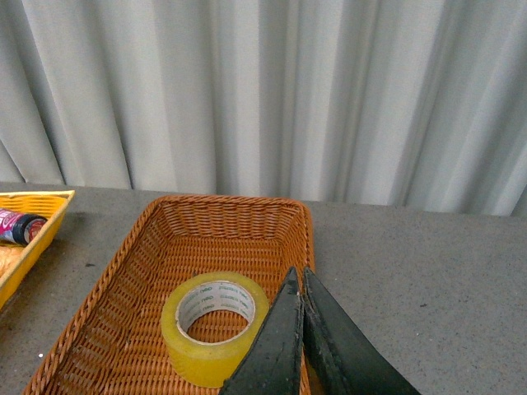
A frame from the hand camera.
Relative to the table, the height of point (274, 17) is 31 cm.
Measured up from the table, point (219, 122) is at 14 cm.
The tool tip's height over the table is 26 cm.
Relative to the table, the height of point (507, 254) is 0 cm.
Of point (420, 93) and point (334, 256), point (420, 93) is higher.
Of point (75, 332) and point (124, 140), point (75, 332) is lower.
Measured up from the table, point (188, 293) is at 7 cm.
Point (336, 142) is 12 cm above the table.
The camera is 34 cm above the table.
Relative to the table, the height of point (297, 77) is 22 cm.
